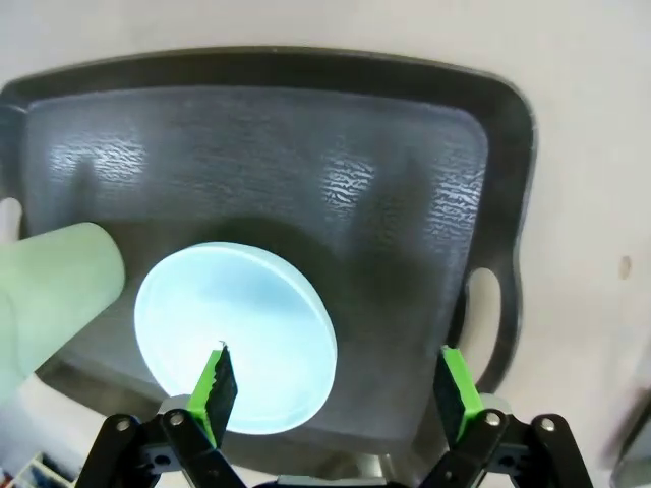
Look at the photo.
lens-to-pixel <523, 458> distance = 85 mm
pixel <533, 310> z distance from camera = 188 mm
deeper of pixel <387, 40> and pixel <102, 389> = Pixel <102, 389>
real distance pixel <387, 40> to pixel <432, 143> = 59 mm
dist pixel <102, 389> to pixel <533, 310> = 366 mm
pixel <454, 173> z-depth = 180 mm
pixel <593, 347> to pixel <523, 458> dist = 151 mm
